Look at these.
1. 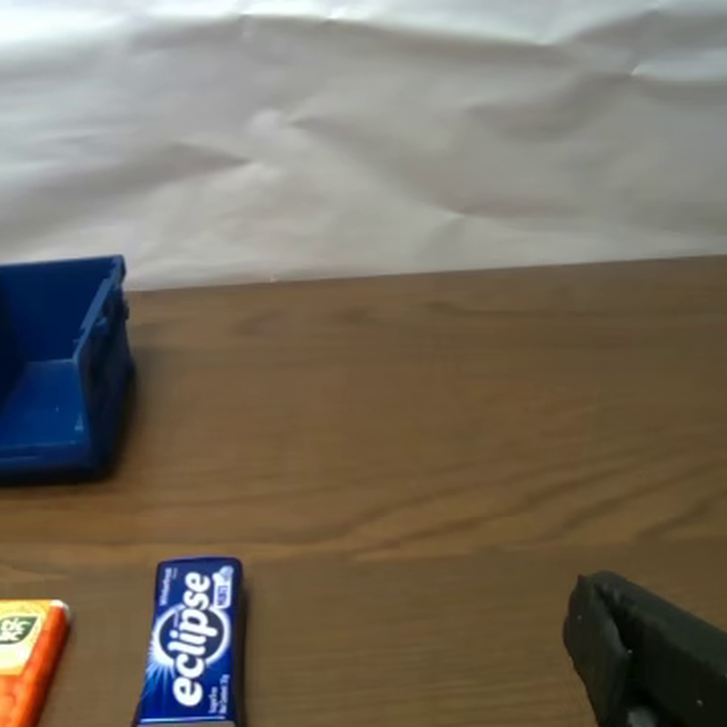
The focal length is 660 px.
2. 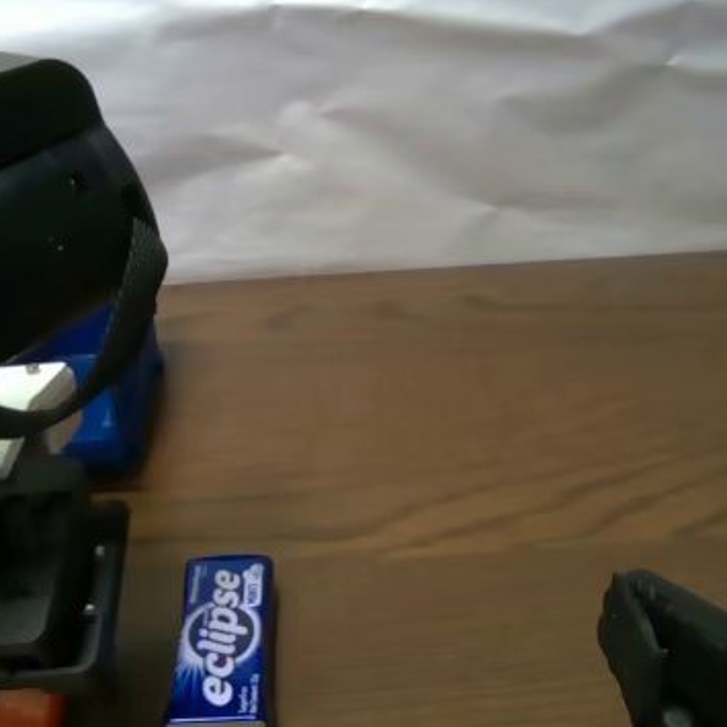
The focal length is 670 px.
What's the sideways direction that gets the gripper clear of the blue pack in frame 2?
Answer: Right
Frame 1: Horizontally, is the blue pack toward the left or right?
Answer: Left
